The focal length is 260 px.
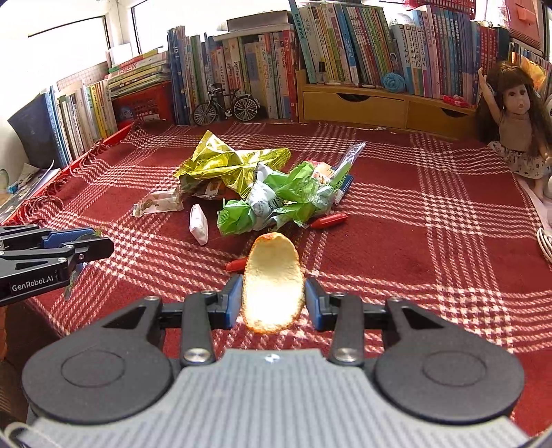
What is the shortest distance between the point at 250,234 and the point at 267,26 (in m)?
0.504

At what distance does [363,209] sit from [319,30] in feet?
1.553

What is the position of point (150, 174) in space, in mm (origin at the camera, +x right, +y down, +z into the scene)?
(-225, -83, 426)

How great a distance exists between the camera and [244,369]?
0.171ft

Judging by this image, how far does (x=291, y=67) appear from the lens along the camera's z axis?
0.517 m

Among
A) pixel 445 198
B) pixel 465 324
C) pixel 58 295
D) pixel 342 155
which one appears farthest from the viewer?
pixel 342 155

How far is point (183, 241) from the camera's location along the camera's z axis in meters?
0.285

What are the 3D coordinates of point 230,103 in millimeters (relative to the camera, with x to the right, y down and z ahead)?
(-112, -307, 621)

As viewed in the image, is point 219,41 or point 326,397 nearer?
point 326,397

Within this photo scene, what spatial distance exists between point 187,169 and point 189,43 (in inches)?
16.73

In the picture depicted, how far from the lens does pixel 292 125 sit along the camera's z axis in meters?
0.546

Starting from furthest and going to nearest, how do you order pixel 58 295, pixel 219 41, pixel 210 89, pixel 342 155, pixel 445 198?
pixel 210 89, pixel 219 41, pixel 342 155, pixel 445 198, pixel 58 295

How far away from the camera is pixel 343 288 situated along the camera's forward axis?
0.219 metres

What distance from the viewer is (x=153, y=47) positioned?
76.3cm

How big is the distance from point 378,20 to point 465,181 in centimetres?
41.0

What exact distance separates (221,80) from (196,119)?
0.409 ft

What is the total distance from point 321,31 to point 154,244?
22.72 inches

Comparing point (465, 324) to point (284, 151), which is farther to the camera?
point (284, 151)

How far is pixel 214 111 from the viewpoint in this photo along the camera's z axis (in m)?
0.624

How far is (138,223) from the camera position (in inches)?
12.50

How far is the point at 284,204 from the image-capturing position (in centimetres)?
26.3

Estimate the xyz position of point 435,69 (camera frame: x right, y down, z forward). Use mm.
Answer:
(359, -334, 412)

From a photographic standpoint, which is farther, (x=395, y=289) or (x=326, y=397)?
(x=395, y=289)
